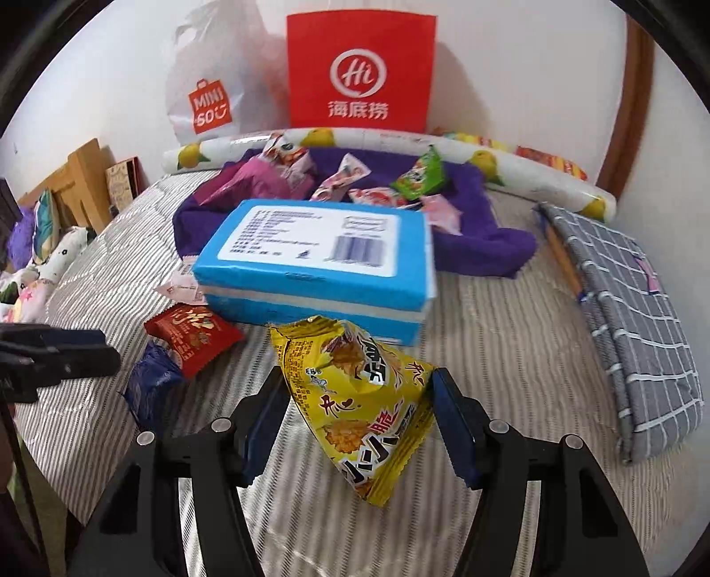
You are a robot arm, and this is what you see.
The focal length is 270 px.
Prompt: For this image, is the camera closer to the surface at (x=443, y=276) or not, when compared with the red paper bag at (x=360, y=71)? Yes or no?
Response: Yes.

Prompt: Compute the depth of the purple cloth basket at (x=479, y=231) in camera coordinates. No need to be exact.
Response: 0.24 m.

Prompt: Nearer to camera: the yellow snack bag at (x=360, y=395), or the lemon-print roll at (x=524, y=173)?
Response: The yellow snack bag.

Prompt: From where this photo was taken, how far away is the white Miniso bag at (x=209, y=102)? No need to be exact.
Response: 0.32 m.

Prompt: Of the surface at (x=321, y=401) and the surface at (x=411, y=199), which lies nearer to the camera?
Response: The surface at (x=321, y=401).

